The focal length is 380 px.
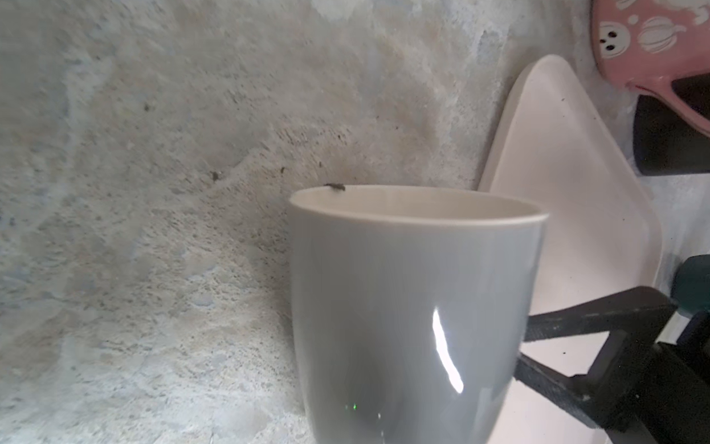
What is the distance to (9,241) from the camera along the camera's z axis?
103 millimetres

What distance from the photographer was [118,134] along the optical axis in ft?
0.391

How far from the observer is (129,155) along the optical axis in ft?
0.396

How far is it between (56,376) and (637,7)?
33.8 centimetres

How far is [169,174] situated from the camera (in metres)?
0.127

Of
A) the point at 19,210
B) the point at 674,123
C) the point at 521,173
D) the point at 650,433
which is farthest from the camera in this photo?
the point at 674,123

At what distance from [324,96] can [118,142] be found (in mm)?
76

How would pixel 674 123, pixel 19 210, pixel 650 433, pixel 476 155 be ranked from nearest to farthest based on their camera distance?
pixel 19 210, pixel 650 433, pixel 476 155, pixel 674 123

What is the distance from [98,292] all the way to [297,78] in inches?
3.85

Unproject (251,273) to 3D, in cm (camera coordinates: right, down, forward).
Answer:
(-4.0, 1.9, 14.3)

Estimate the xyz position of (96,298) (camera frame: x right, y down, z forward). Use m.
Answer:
(-0.080, 0.022, 0.114)

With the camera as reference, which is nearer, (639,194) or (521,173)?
(521,173)

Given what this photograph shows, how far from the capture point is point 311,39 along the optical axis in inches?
6.18

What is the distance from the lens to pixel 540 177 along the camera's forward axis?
254 mm

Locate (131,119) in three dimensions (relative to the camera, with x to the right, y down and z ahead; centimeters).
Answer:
(-6.8, -2.8, 12.1)

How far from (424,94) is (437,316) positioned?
12.6 centimetres

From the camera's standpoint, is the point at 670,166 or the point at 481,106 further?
the point at 670,166

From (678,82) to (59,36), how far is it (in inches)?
13.85

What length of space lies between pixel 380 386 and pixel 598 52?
0.280 metres

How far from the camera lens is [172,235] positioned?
0.418 feet

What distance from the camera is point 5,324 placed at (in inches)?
4.01

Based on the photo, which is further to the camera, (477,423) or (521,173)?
(521,173)

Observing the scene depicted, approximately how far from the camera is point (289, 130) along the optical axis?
0.152 meters
